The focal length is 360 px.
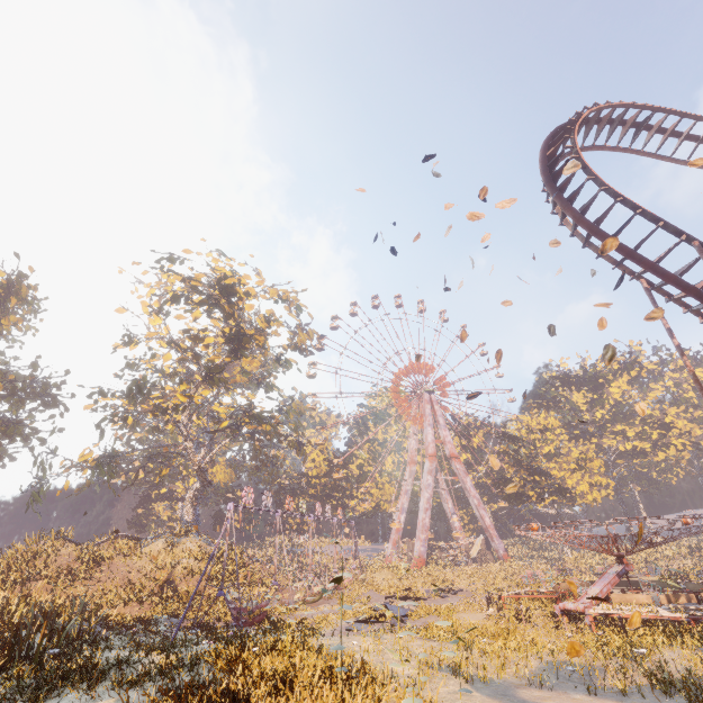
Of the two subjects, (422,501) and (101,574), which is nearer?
(101,574)

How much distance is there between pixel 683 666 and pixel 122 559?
33.1 meters

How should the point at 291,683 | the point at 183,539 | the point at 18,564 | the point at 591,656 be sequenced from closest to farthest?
the point at 291,683
the point at 591,656
the point at 18,564
the point at 183,539

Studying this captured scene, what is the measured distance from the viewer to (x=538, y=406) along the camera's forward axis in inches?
2647

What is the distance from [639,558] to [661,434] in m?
23.5

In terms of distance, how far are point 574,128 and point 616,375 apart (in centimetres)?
5820

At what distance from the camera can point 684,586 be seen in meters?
19.5

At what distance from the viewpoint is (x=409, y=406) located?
2465 inches

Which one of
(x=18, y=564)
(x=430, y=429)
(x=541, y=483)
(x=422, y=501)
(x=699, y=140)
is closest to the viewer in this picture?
(x=699, y=140)

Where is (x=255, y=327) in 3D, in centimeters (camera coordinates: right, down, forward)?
(-921, -222, 3447)

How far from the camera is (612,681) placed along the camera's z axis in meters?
8.75

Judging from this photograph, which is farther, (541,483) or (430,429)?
(430,429)

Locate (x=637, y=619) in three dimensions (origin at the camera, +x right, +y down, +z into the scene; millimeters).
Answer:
(4401, 4135, 5616)

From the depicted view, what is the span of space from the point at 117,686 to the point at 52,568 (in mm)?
24590

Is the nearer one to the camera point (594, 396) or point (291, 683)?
point (291, 683)

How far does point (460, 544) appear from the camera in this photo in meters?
54.5

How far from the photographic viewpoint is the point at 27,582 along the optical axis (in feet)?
78.6

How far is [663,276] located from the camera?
1342cm

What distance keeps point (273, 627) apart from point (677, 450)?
6039 cm

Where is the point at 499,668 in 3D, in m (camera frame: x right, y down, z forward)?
(3.81, 8.18, 9.35)

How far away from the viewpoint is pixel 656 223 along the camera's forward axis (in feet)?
43.8

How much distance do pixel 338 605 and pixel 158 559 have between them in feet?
47.6

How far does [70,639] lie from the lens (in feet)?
38.7
